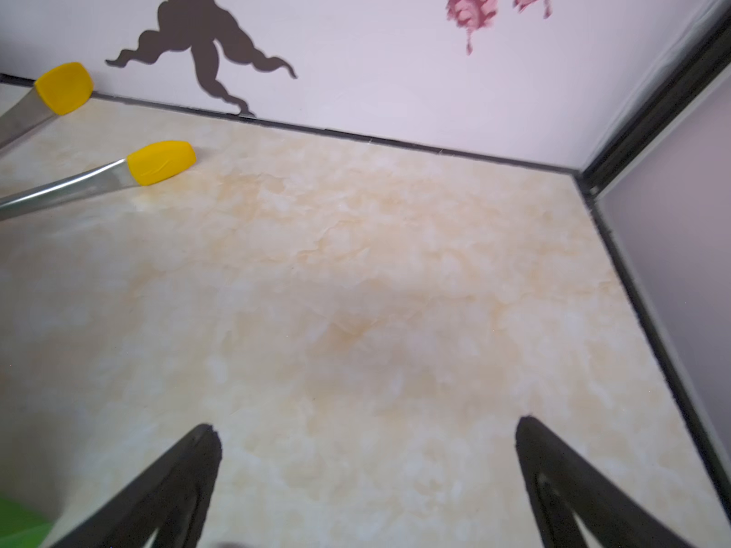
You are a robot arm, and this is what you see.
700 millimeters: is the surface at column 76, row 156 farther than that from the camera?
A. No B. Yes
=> A.
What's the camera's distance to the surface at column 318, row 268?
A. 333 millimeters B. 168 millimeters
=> A.
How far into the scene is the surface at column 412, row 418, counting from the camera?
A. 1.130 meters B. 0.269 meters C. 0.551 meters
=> B.
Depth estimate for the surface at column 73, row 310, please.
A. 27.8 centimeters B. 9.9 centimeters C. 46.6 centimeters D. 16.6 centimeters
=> A.
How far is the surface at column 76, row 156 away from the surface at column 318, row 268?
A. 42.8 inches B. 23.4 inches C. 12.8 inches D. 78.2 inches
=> C.
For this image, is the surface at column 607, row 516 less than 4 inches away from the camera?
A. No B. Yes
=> B.
